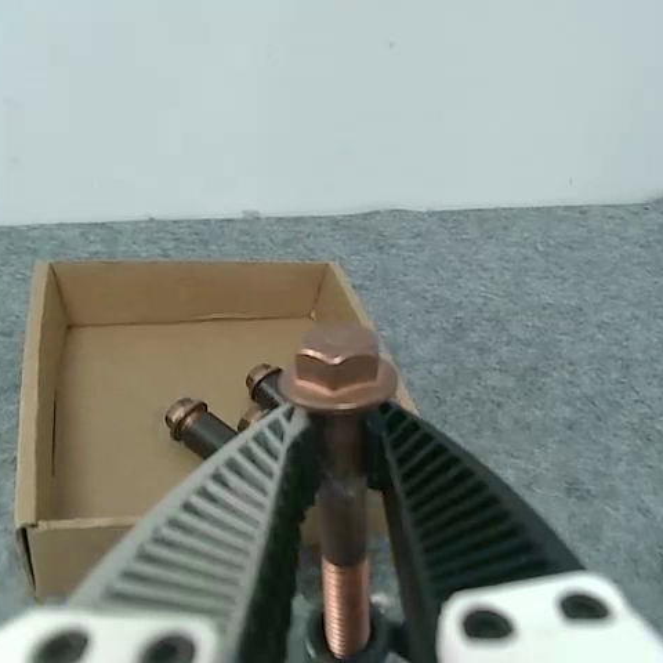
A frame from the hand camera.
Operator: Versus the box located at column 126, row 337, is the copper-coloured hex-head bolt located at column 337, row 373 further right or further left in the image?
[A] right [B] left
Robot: [A]
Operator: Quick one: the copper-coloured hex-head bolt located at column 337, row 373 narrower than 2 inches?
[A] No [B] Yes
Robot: [B]
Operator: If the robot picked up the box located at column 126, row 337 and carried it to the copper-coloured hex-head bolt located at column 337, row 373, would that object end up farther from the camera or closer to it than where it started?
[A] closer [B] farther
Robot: [A]
